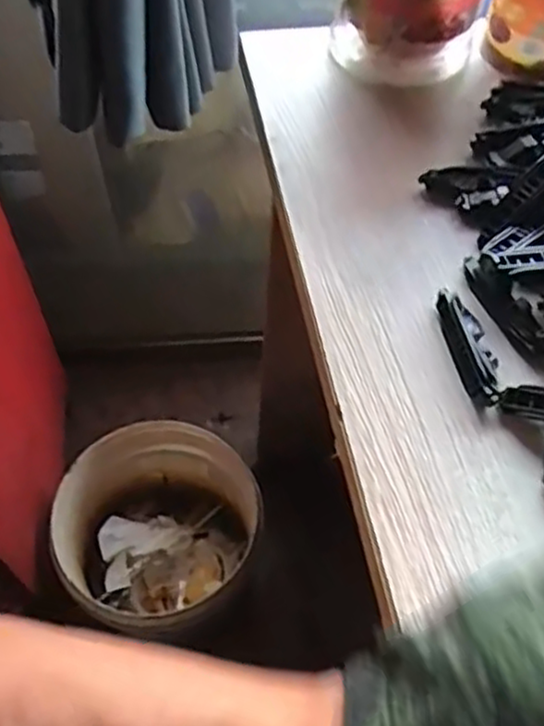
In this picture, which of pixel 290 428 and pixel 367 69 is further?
pixel 290 428

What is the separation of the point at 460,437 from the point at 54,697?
0.807 ft

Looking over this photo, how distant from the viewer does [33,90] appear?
1.043 m

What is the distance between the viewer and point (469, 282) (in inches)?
18.53

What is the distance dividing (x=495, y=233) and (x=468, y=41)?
0.198 metres

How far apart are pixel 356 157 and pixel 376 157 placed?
0.048ft

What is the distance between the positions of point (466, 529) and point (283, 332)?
26.22 inches

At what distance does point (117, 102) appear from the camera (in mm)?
646

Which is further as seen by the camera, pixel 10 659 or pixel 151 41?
pixel 151 41

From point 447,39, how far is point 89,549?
0.781 metres

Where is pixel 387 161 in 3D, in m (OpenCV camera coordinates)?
(0.086, -0.150, 0.535)

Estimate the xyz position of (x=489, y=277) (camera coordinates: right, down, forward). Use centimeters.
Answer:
(13.8, -5.4, 45.2)

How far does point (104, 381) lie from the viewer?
3.956ft

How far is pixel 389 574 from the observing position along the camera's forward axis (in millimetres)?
364

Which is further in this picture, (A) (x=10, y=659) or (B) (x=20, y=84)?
(B) (x=20, y=84)

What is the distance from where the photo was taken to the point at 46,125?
3.642 ft

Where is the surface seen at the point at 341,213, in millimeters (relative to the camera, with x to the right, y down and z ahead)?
(49, -105, 507)

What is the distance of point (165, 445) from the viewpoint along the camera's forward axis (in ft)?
3.329

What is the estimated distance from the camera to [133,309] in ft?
4.715

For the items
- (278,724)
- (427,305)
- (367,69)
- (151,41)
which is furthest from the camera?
(151,41)

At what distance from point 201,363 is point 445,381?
0.850 meters

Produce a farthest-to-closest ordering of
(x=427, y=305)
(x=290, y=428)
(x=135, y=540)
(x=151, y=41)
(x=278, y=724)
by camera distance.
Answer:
(x=290, y=428), (x=135, y=540), (x=151, y=41), (x=427, y=305), (x=278, y=724)

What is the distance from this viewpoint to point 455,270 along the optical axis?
0.475 m
